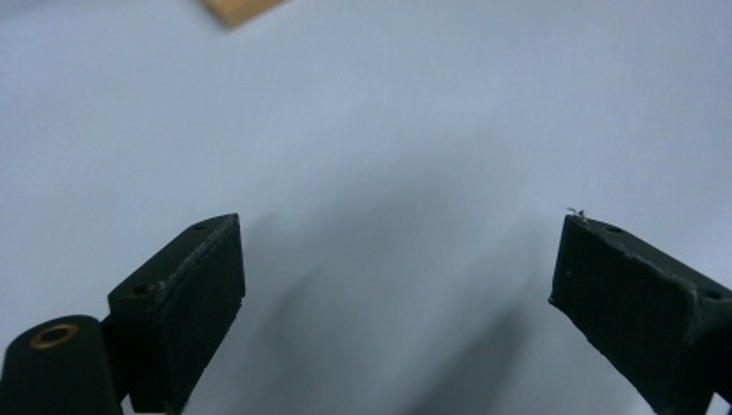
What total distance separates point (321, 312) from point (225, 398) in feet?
0.125

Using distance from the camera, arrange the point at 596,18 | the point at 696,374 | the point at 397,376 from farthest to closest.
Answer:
the point at 596,18, the point at 397,376, the point at 696,374

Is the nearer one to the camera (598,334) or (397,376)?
(598,334)

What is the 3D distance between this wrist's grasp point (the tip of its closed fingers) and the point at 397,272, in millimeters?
20

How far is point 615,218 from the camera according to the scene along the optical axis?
13.4 centimetres

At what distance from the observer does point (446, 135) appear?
149mm

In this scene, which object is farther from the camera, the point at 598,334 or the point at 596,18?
the point at 596,18

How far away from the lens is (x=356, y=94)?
0.158 metres

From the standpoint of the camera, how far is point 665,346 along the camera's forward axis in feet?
0.210

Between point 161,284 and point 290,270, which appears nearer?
point 161,284

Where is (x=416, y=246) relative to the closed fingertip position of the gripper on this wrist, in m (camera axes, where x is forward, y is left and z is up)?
(0.018, -0.008, -0.006)

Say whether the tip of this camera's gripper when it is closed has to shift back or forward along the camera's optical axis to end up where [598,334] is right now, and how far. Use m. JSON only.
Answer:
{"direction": "back", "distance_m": 0.035}

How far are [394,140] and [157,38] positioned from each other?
0.398ft

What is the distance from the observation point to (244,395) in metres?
0.112

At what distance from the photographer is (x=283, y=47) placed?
6.65 inches

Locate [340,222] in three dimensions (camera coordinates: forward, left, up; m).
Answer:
(0.136, 0.009, -0.005)

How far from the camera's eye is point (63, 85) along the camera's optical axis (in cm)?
16.1

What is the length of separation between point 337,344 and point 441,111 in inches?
3.87

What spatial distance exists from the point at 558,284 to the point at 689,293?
0.029 m

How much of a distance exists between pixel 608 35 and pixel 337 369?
184 millimetres

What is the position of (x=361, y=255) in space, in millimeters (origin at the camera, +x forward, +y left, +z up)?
(131, 2, -16)

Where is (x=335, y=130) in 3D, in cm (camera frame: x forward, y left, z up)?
(15.1, 1.2, 3.1)

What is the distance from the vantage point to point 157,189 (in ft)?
0.464

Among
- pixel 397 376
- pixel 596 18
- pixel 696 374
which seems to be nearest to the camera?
pixel 696 374

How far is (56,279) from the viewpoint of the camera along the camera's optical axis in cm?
12.6

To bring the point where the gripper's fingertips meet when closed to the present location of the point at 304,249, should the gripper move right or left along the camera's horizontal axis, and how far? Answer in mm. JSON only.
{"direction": "left", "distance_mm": 31}

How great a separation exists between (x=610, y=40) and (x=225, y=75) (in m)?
0.173
